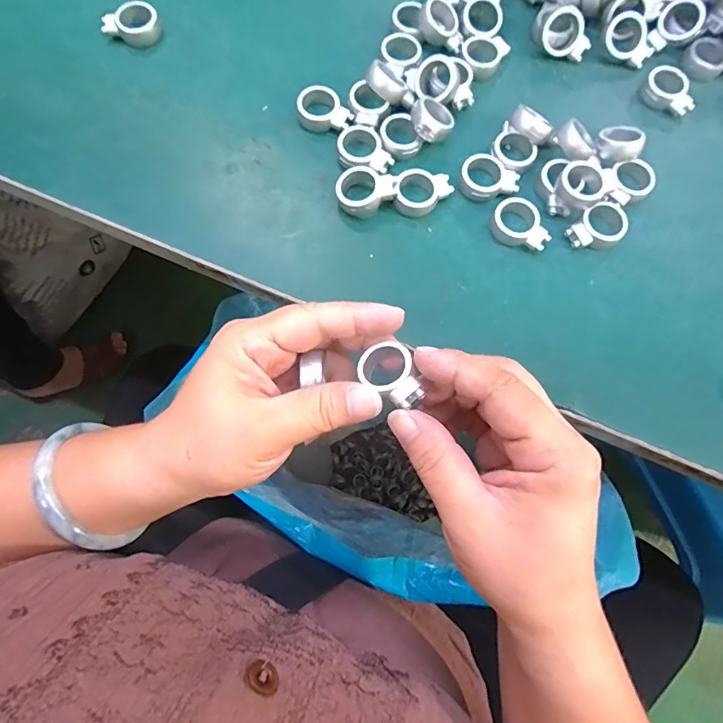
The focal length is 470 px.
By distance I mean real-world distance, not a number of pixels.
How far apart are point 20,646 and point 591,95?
0.402 meters

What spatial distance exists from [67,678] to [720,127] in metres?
0.433

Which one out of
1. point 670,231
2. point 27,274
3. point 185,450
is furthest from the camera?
point 27,274

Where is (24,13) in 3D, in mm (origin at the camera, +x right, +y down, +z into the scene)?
(-217, -224, 299)

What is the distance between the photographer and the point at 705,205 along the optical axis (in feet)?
0.903

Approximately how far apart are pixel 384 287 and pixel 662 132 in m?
0.207

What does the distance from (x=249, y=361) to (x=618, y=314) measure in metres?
0.198

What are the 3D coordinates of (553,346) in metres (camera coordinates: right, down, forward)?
(0.103, -0.008, 0.250)

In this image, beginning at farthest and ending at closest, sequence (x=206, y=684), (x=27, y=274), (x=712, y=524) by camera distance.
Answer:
(x=27, y=274)
(x=712, y=524)
(x=206, y=684)

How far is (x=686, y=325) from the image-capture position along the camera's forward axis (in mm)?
254

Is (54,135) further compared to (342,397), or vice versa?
(54,135)

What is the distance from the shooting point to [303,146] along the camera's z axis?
0.280m

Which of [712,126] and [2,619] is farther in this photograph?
[712,126]

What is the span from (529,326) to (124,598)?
230 millimetres

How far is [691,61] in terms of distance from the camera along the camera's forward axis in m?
0.299

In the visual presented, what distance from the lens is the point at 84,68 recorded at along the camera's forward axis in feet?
0.940

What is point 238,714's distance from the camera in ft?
0.546

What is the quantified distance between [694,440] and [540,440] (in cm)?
12.0

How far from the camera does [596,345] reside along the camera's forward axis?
0.250m

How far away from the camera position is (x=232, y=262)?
0.840 feet

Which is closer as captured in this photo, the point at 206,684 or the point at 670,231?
the point at 206,684

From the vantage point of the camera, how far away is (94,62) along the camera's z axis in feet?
0.948

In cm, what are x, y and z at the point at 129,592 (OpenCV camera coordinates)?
(-9.8, 9.8, 19.6)
